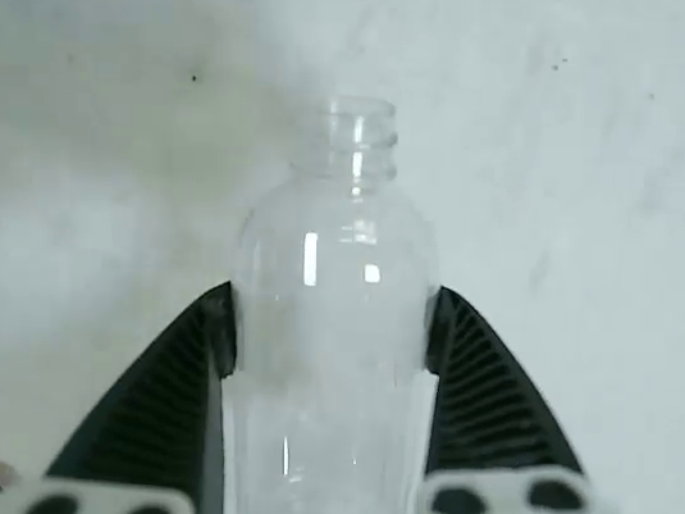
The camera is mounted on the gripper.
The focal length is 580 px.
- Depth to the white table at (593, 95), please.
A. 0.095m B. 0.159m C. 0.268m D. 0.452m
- B. 0.159m
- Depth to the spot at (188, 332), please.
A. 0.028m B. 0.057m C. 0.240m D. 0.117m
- D. 0.117m
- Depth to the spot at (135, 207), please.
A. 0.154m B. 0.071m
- A. 0.154m
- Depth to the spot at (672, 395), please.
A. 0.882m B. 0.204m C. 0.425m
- B. 0.204m
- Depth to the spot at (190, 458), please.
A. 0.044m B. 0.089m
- B. 0.089m
